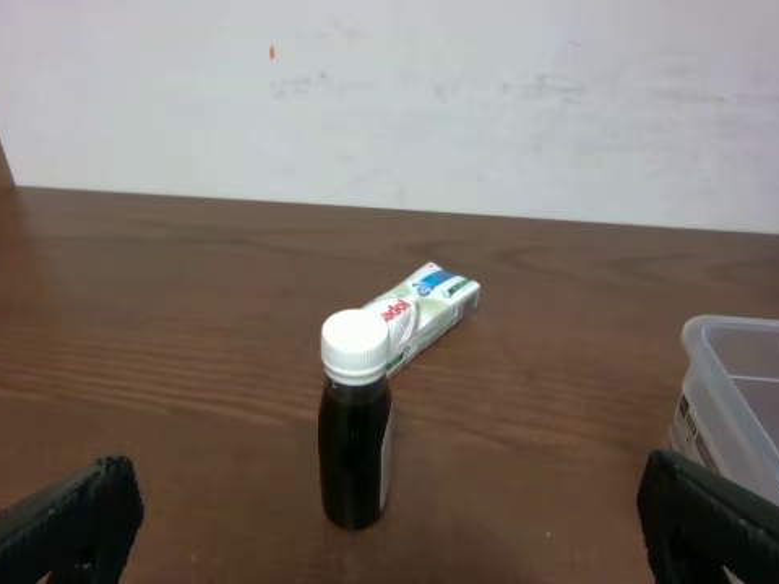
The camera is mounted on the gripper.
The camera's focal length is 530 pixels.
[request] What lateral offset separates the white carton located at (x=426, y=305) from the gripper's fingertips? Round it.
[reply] 4 centimeters right
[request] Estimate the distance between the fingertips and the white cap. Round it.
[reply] About 13 centimeters
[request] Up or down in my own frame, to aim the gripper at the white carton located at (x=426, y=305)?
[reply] Down
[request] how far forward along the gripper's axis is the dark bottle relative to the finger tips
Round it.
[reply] About 12 centimeters
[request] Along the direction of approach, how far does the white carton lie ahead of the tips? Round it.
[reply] About 28 centimeters
